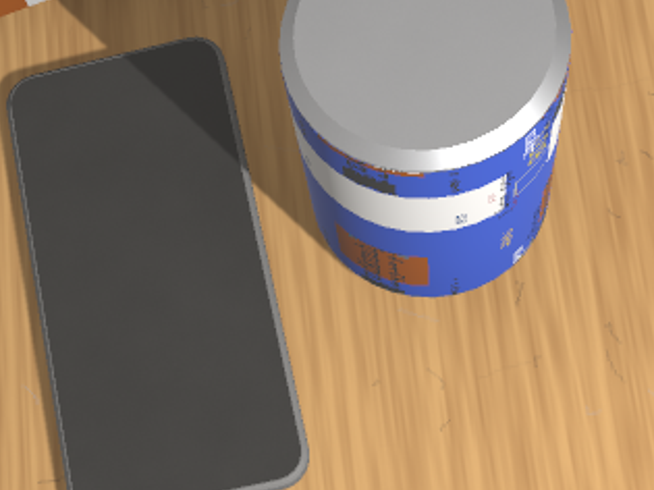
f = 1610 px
Query: What depth would a depth sensor at the camera report for the can at pixel (426,98)?
Result: The camera is 40.5 cm from the can at pixel (426,98).
Query: is the phone at pixel (154,285) behind the point at (397,202) depth-wise
Result: yes
Query: Give me the difference in range between the point at (648,221) and the point at (314,36), the first being farther.
Result: by 9.3 cm
